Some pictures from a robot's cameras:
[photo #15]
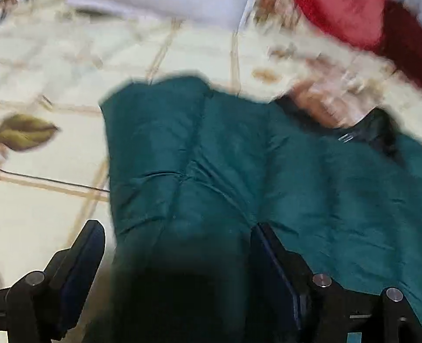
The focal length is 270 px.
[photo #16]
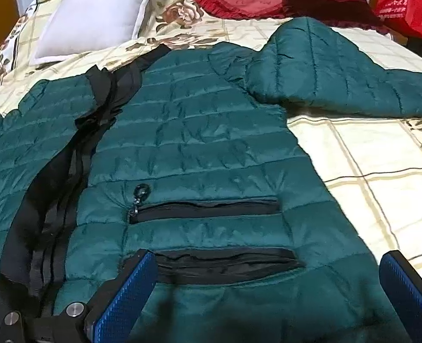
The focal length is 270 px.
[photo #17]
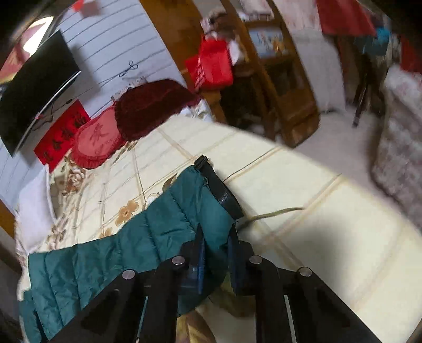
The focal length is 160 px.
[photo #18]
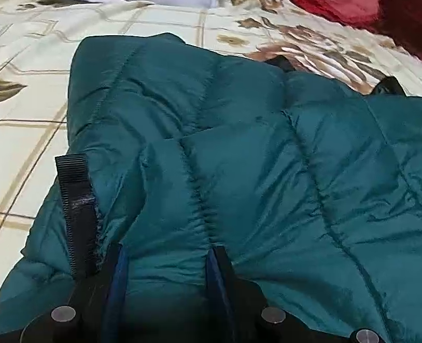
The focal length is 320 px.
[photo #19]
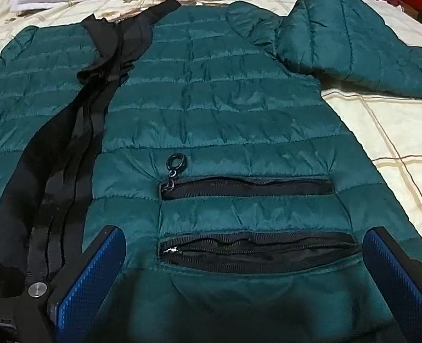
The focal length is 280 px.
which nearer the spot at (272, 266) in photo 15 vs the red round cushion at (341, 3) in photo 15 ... spot at (272, 266) in photo 15
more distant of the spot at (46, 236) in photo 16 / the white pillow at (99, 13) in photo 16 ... white pillow at (99, 13) in photo 16
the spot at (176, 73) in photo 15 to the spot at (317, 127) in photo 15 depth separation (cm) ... 7.4
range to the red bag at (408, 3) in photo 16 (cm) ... 71.4
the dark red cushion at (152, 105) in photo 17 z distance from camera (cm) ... 77.5
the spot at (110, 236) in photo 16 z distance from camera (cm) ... 17.7
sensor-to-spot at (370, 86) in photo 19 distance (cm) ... 27.3
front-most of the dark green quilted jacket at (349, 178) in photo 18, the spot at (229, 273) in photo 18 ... spot at (229, 273) in photo 18
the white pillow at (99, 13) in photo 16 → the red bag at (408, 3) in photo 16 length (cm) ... 119.3
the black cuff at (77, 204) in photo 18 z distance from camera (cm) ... 10.8
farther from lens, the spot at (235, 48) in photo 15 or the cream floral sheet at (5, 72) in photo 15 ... spot at (235, 48) in photo 15
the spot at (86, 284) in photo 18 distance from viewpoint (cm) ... 8.6
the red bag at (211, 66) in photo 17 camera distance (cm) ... 66.0
